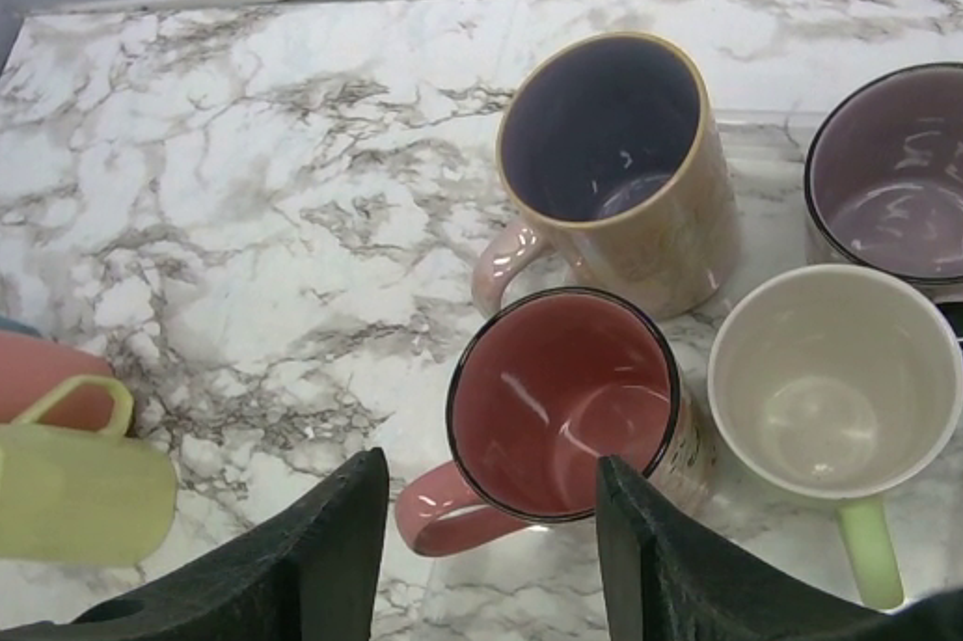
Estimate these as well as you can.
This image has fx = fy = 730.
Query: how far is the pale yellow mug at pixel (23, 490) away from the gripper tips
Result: About 0.346 metres
